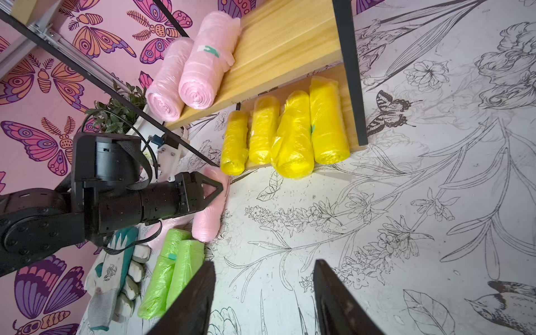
Along the tool axis, the stray pink roll at pixel (207,219) sits beyond the tool tip by 217 mm.
Straight-line range from the fingertips to the yellow roll at pixel (328,135): 234 mm.
The side-to-side move that centers the gripper on the green roll at pixel (190,254) is 133 mm left.
The forward distance from the fingertips along the tool axis to the green roll at pixel (190,254) is 173 mm.
